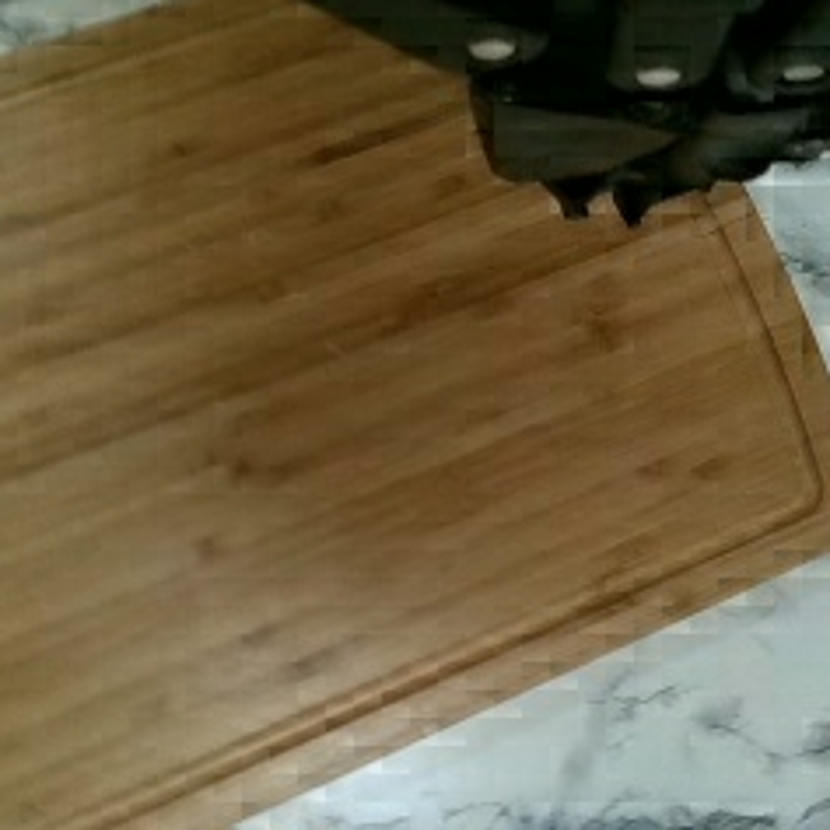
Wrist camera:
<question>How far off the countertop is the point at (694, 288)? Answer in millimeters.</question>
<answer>18 mm.</answer>
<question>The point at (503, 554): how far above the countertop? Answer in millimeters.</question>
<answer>17 mm.</answer>
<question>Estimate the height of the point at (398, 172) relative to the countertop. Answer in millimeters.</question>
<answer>15 mm.</answer>
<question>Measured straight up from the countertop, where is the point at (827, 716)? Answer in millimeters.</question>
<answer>0 mm.</answer>
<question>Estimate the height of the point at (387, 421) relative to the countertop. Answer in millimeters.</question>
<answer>16 mm.</answer>
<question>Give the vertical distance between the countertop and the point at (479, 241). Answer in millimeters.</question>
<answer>16 mm.</answer>
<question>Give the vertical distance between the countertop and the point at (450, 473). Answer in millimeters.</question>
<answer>16 mm.</answer>
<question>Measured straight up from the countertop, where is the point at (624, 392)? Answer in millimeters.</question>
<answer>17 mm.</answer>
